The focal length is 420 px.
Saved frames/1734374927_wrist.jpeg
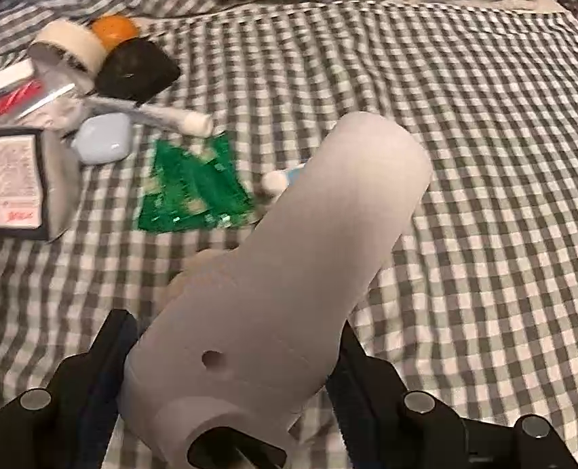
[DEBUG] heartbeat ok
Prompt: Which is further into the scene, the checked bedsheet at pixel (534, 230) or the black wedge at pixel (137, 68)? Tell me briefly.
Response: The black wedge is deeper.

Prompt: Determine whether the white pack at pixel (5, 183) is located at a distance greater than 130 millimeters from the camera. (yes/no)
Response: yes

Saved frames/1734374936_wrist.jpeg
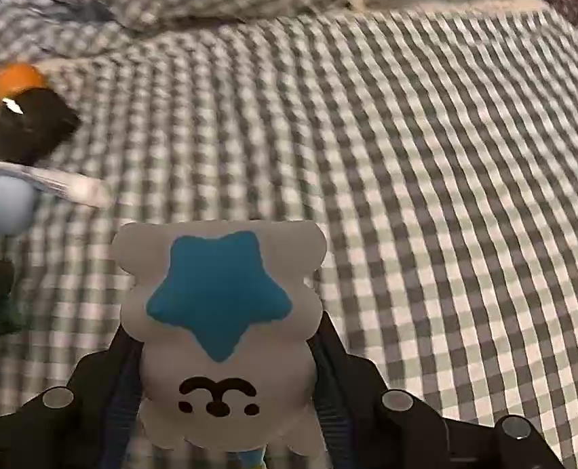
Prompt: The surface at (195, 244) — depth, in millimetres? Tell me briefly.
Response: It's about 90 millimeters away.

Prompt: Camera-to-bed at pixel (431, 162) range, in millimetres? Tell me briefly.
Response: Estimated at 274 millimeters.

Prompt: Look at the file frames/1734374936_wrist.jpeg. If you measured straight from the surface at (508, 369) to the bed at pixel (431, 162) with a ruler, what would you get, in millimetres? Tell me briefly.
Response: Looks like 145 millimeters.

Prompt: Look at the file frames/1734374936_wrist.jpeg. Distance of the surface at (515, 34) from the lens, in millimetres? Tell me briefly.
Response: About 342 millimeters from the camera.

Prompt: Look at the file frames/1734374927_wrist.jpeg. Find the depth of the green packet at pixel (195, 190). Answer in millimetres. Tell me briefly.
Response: That's 269 millimeters.

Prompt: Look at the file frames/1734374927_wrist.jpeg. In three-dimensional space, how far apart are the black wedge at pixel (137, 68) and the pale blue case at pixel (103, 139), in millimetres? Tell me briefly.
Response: roughly 79 millimeters

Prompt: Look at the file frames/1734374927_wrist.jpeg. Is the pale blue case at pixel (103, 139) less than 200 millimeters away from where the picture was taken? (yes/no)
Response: no

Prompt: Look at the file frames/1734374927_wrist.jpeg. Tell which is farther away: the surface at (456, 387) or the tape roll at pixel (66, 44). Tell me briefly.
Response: Probably the tape roll at pixel (66, 44).

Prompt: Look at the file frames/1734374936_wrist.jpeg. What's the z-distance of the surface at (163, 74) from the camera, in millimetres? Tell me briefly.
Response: 344 millimeters.

